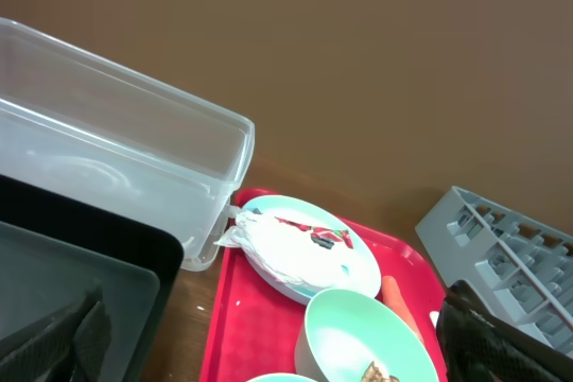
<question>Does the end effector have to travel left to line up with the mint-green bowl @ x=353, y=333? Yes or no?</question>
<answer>No.</answer>
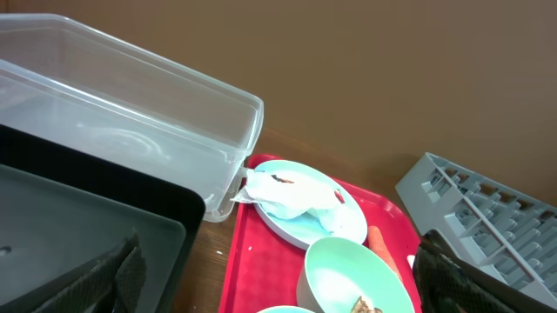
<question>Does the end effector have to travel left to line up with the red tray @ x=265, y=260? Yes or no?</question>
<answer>Yes.</answer>
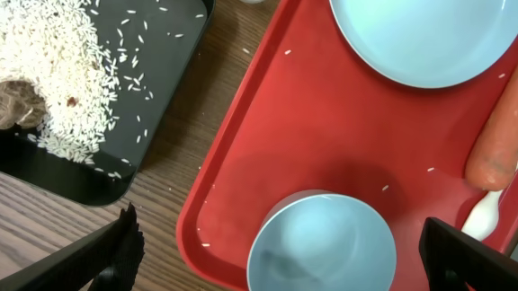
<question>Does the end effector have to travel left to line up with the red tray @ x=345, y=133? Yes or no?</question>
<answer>No.</answer>
